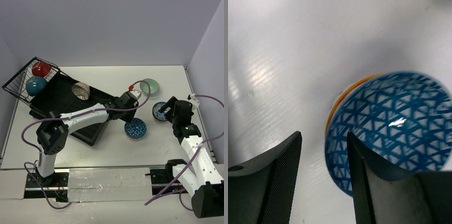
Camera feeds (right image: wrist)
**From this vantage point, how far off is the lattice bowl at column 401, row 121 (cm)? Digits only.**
19

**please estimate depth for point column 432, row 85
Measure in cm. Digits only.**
15

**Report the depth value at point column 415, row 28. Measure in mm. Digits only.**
205

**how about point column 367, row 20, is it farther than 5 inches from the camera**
Yes

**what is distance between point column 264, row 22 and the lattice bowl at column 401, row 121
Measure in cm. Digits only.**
17

